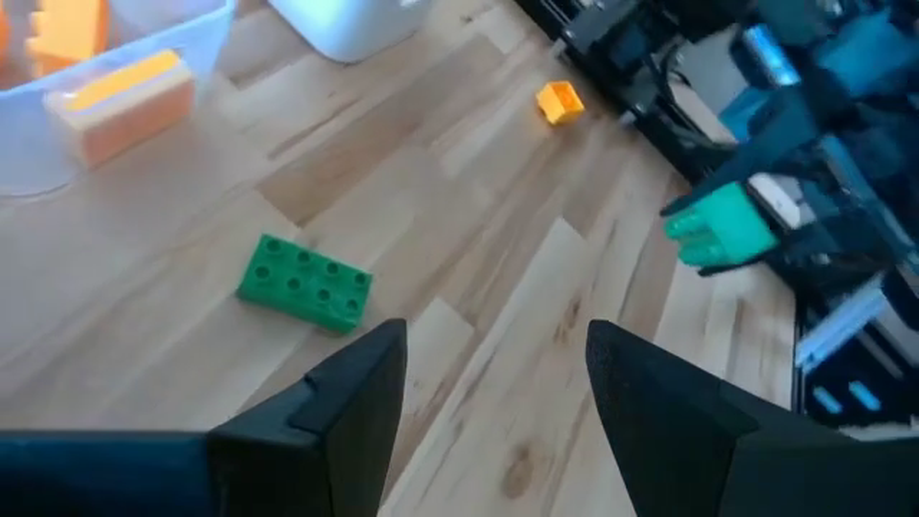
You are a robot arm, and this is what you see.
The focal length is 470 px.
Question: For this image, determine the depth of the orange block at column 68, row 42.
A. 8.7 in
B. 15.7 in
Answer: A

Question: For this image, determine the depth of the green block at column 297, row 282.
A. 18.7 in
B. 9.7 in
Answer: B

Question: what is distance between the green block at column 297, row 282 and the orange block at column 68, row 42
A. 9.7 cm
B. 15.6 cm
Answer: B

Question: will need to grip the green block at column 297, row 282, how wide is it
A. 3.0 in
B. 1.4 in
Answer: B

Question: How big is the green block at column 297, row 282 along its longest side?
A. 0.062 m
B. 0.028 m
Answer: A

